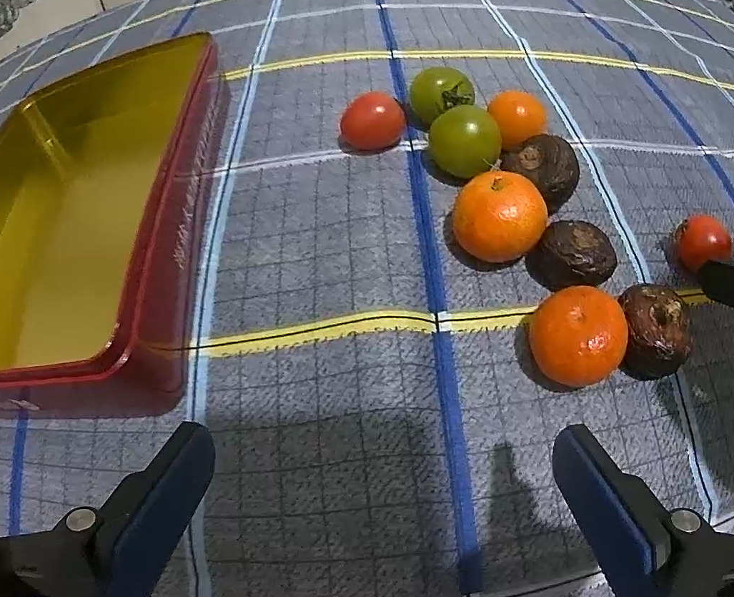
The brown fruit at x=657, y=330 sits 14 cm from the camera.
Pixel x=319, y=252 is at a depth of 20 cm.
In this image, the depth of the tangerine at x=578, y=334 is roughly 14 cm.
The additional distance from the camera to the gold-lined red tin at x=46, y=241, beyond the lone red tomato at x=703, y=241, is 6 cm.
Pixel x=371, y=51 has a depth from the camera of 29 cm.
